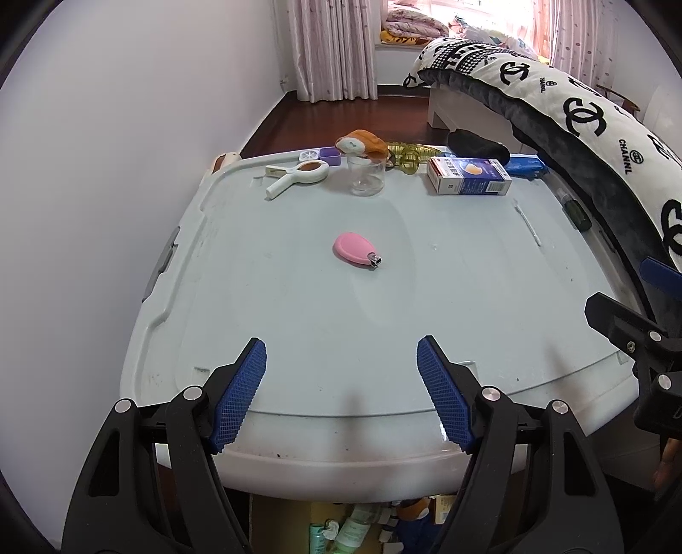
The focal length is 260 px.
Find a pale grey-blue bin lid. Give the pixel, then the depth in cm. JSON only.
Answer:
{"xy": [299, 324], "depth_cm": 22.4}

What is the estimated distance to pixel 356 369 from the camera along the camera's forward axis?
197mm

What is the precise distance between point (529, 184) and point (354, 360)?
390 mm

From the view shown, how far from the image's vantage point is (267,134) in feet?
4.279

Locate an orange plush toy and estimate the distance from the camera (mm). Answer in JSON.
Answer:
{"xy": [362, 142], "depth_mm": 281}

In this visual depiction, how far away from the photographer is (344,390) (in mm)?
187

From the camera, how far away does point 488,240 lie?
0.269 m

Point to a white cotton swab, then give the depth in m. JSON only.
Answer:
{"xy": [527, 223], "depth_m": 0.280}

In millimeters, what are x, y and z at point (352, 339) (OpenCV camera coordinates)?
(9, 52, 213)

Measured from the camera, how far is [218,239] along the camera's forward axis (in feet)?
0.972

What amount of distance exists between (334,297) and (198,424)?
184mm

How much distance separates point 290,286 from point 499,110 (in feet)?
2.165

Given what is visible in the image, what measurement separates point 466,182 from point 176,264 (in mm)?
379

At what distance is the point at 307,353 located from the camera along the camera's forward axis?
0.680 ft

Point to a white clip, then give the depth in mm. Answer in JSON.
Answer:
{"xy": [299, 176], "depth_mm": 333}

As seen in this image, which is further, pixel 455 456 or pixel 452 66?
pixel 452 66

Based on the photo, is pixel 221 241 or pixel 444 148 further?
pixel 444 148

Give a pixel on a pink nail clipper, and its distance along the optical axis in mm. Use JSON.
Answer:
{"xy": [356, 250], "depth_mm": 263}

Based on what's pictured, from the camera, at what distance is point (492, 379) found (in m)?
0.178

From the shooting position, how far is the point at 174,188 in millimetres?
609

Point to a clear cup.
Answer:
[366,175]

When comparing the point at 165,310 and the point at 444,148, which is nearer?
the point at 165,310

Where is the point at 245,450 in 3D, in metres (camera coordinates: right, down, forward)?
(-0.074, 0.134, 0.158)
